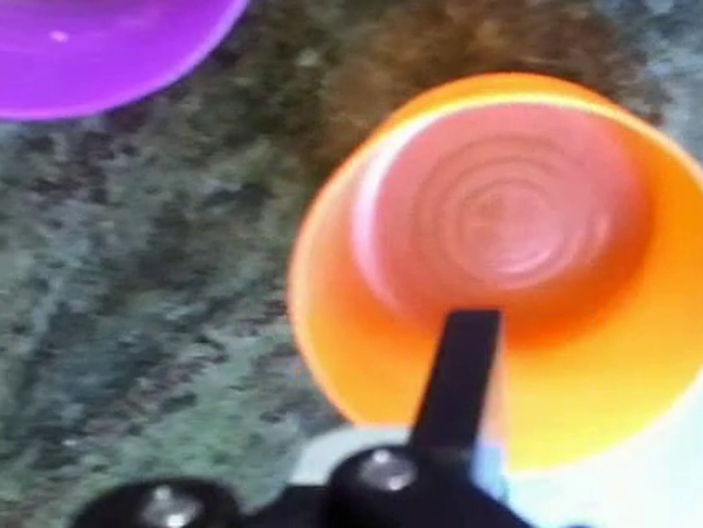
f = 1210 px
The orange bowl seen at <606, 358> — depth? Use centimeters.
36.6 cm
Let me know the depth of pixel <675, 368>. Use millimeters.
343 mm
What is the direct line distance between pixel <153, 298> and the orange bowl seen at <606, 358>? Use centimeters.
13.7 cm
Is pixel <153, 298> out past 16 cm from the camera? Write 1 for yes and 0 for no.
1
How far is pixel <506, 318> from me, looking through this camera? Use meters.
0.378 m
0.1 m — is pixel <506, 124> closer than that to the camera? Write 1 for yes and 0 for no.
0
